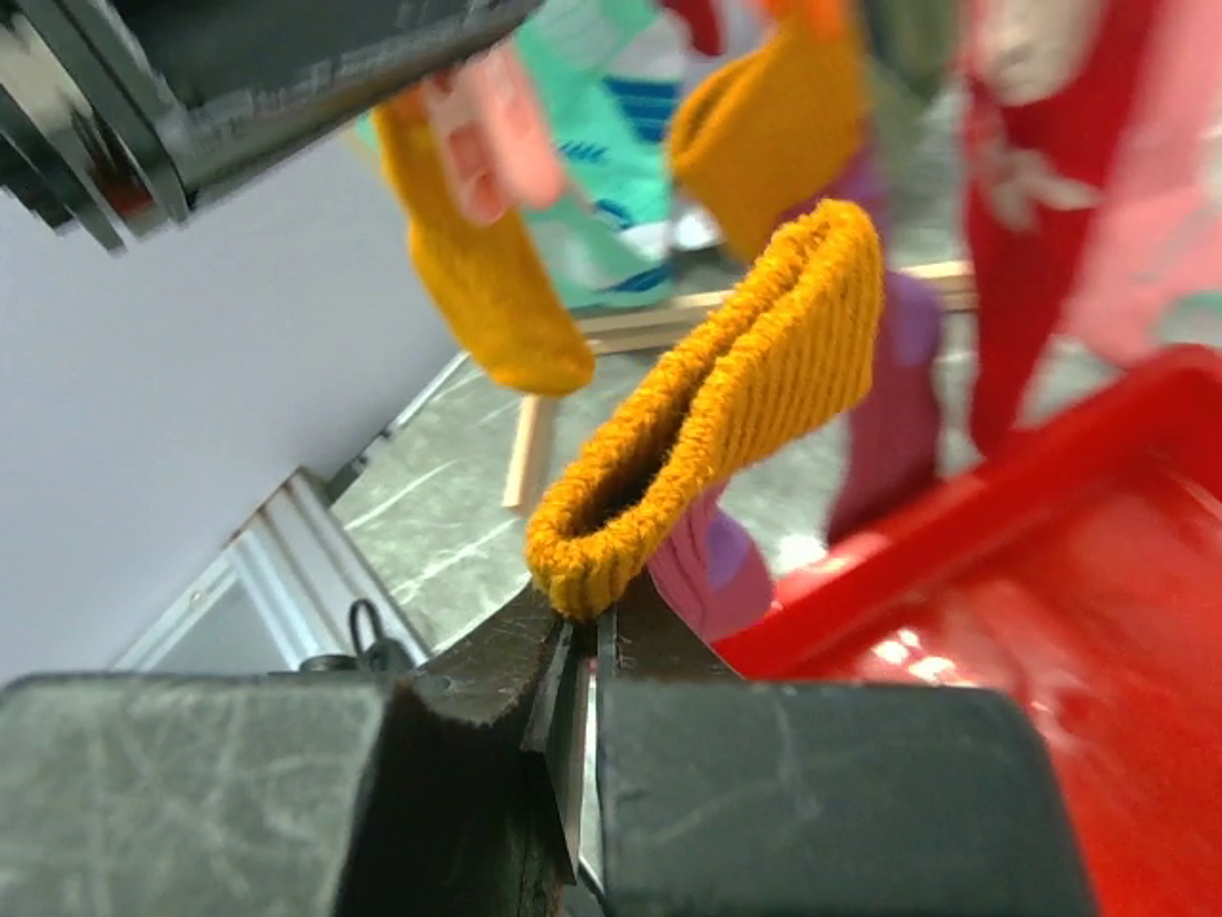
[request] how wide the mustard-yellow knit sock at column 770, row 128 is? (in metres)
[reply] 0.052
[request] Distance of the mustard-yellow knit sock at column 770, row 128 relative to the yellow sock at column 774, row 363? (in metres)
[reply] 0.085
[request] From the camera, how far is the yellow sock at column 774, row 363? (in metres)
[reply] 0.122
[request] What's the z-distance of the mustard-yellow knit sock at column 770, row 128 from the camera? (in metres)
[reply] 0.178
